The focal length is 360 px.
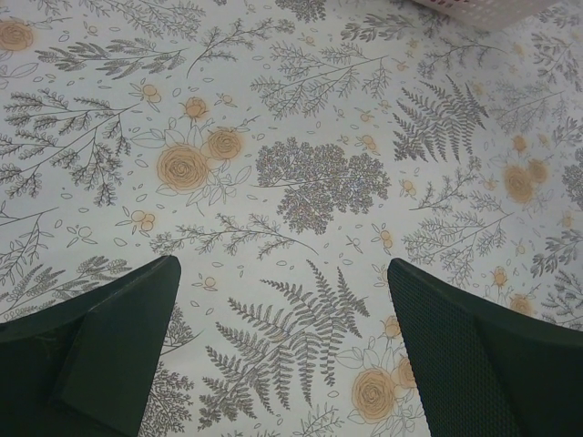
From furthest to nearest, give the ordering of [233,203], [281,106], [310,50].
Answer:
[310,50], [281,106], [233,203]

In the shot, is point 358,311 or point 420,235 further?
point 420,235

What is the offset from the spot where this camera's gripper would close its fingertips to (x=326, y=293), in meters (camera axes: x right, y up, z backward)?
(0.036, -0.041, -0.145)

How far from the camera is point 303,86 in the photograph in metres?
0.341

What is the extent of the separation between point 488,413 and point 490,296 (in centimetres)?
31.7

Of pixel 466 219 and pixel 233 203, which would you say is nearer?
pixel 233 203

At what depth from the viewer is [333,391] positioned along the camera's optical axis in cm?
27.6

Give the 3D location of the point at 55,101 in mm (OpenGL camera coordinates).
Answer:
(-172, 90, -264)

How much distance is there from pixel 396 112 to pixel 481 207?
13.4 cm

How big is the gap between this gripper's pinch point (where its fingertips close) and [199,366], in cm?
14.4

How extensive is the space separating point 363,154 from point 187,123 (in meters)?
0.163

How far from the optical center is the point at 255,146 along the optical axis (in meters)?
0.308

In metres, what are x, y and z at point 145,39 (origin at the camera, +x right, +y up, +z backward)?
(-0.118, 0.155, -0.300)

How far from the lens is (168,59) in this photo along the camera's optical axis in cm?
30.3

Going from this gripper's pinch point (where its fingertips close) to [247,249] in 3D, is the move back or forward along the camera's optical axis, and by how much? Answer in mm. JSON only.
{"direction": "forward", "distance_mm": 133}

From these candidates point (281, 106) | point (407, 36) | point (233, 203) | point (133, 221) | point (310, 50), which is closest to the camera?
point (133, 221)

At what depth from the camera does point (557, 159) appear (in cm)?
43.5

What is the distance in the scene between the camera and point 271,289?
280 mm

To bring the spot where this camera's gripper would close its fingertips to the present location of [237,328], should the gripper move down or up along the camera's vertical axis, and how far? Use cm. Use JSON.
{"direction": "down", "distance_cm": 6.1}

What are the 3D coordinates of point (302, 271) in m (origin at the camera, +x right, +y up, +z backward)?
(0.015, -0.041, -0.293)

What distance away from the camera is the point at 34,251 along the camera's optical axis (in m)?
0.236

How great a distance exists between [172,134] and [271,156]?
0.272 ft

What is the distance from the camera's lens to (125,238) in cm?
25.6

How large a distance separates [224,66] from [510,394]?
320mm

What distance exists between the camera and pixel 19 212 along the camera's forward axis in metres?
0.239

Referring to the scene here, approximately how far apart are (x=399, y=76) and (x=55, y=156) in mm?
336
